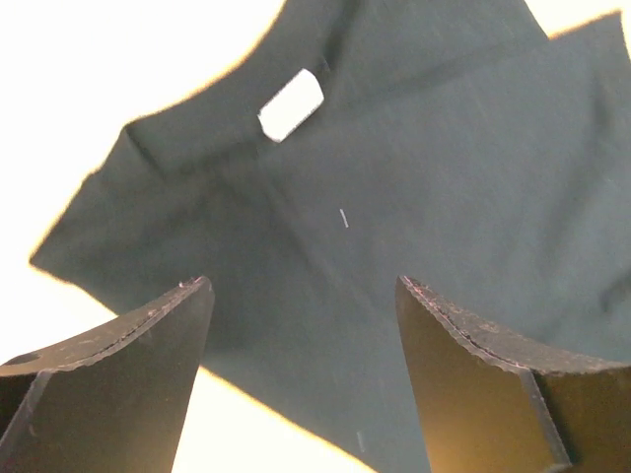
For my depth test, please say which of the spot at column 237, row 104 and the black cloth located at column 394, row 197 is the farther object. The black cloth located at column 394, row 197.
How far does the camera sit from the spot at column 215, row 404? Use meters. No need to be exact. 0.22 meters.
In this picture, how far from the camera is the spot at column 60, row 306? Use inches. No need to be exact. 7 inches.
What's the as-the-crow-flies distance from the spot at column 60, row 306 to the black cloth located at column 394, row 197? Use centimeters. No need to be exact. 18 centimeters.
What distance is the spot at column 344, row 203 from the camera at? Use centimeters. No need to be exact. 21 centimeters.
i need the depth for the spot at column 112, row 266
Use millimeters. 183 millimeters.
